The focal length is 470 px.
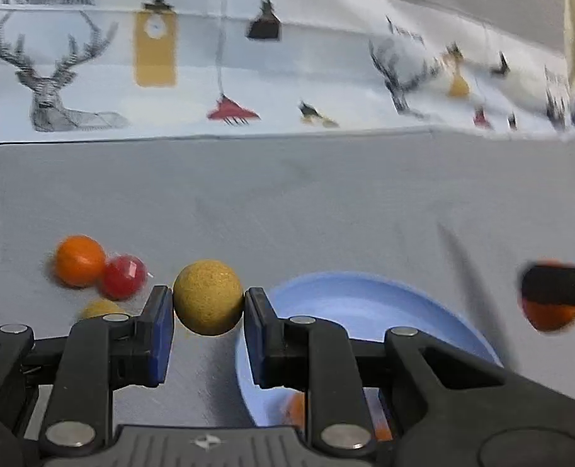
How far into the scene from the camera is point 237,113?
655mm

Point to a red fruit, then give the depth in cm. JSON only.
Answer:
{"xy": [125, 276], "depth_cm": 31.6}

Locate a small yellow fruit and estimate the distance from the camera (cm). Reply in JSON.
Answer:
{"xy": [208, 296], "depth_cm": 13.8}

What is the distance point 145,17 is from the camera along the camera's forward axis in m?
0.58

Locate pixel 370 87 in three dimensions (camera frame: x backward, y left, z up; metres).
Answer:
(-0.808, -0.154, 0.257)

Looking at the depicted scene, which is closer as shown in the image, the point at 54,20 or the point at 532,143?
the point at 54,20

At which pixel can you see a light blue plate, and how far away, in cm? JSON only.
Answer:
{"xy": [358, 304], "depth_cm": 36.9}

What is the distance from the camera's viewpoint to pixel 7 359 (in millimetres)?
75

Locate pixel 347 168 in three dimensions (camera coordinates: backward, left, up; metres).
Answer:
(-0.598, -0.078, 0.082)

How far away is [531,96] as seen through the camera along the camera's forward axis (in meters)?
1.05

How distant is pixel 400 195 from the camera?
22.54 inches

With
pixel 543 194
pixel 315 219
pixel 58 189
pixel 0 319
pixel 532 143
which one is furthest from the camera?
pixel 532 143

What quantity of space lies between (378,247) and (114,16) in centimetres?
45.5

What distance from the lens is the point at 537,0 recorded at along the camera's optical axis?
3.248ft

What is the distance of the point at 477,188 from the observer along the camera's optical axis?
658mm

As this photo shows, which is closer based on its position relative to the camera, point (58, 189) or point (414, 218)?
point (58, 189)

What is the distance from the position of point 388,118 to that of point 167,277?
1.877 feet

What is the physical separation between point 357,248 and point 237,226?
11.9 centimetres

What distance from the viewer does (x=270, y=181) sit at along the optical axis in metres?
0.52

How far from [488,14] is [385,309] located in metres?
0.84
